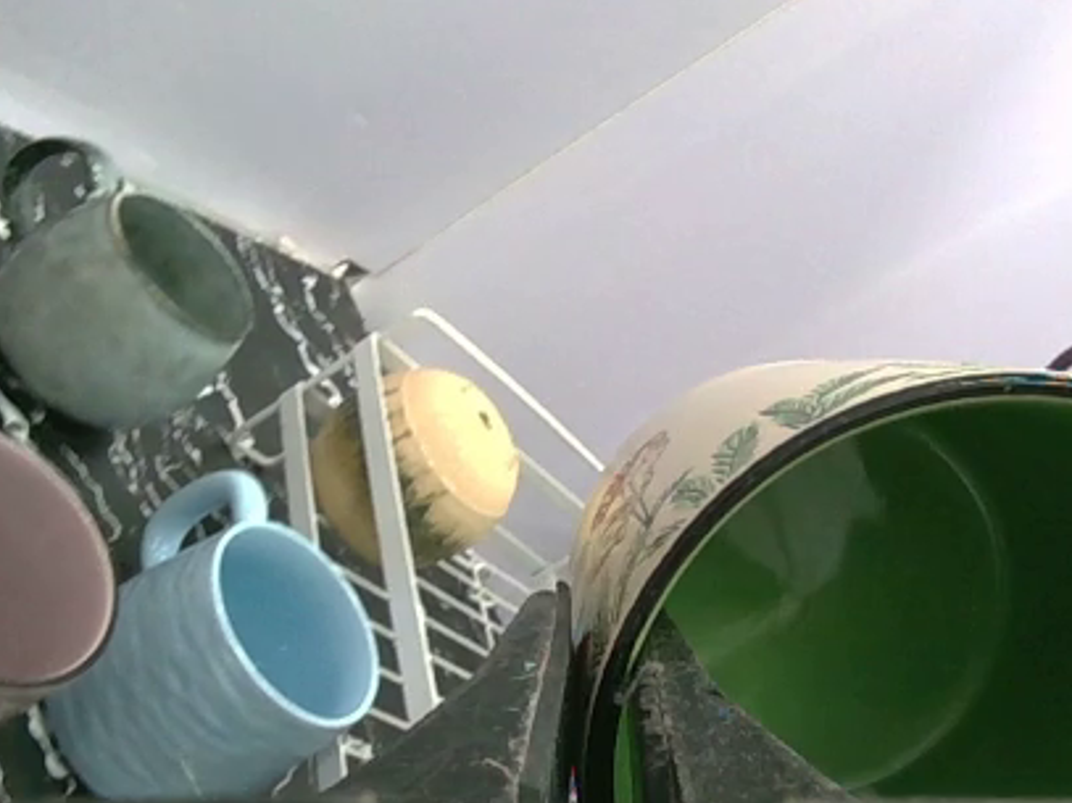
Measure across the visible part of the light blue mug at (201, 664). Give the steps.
Actual size ~ 12.3 cm
Opposite edges: (78, 776), (322, 555)
Size in the image = sqrt((322 - 78)**2 + (776 - 555)**2) = 329 px
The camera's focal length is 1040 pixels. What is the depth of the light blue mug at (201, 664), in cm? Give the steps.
Depth = focal length * actual size / size in the image = 1040 * 12.3 / 329 = 38.9 cm
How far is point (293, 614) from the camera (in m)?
0.445
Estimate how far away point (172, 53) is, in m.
0.591
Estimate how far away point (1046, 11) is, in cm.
71.7
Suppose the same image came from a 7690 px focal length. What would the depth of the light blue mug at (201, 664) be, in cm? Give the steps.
Depth = focal length * actual size / size in the image = 7690 * 12.3 / 329 = 287.5 cm
